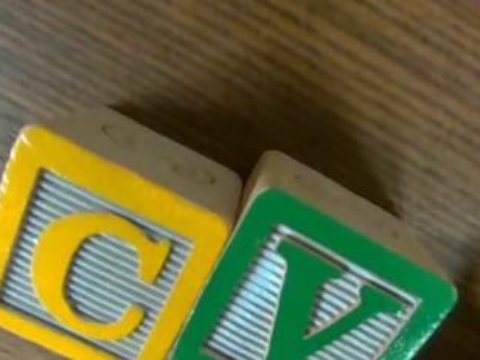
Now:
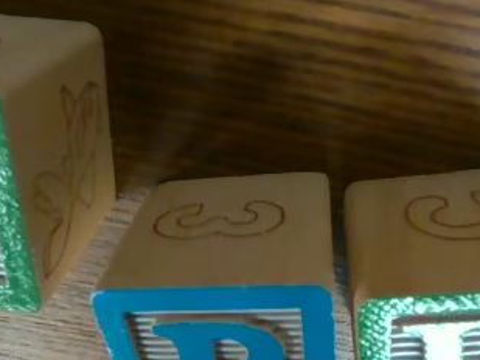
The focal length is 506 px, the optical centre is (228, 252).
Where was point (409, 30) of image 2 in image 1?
out of view
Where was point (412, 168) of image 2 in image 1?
out of view
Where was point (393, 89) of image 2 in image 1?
out of view
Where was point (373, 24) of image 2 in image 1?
out of view
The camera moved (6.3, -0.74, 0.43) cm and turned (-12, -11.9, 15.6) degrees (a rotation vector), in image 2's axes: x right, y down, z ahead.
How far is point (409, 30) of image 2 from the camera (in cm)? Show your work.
In image 1: out of view, so can't triangulate
Depth by eye ~ 6.9 cm
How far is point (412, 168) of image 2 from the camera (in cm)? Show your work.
In image 1: out of view, so can't triangulate
Depth by eye ~ 8.0 cm
